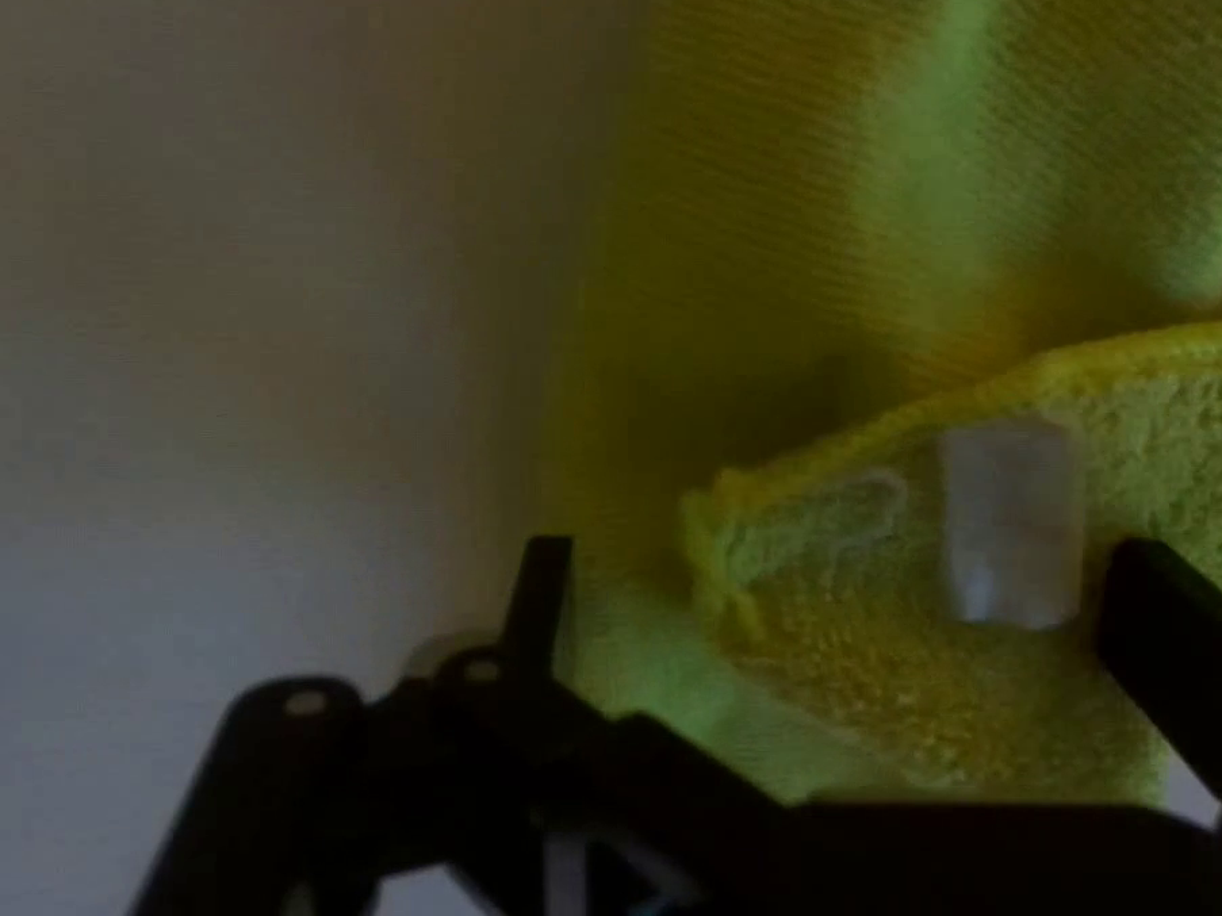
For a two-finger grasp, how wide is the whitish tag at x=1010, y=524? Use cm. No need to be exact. approximately 2 centimetres
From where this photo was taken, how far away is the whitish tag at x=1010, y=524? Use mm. approximately 148 millimetres
